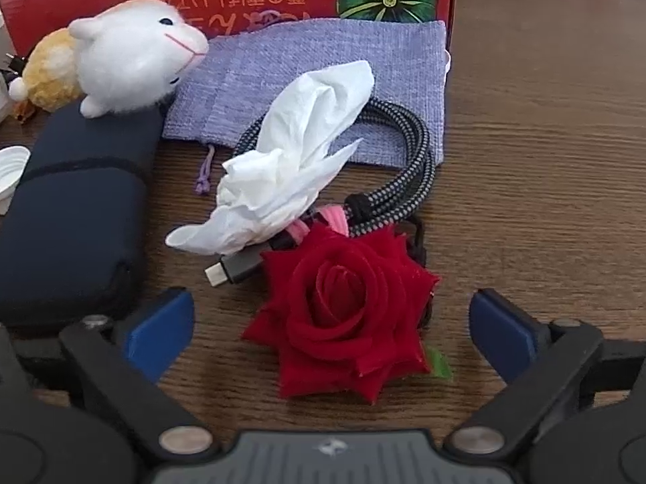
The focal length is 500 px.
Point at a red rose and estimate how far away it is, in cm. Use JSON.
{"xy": [346, 304], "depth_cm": 14.4}
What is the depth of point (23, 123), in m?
0.288
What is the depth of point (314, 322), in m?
0.143
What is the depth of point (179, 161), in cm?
24.6
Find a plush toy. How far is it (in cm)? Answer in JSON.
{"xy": [134, 50], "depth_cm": 20.1}
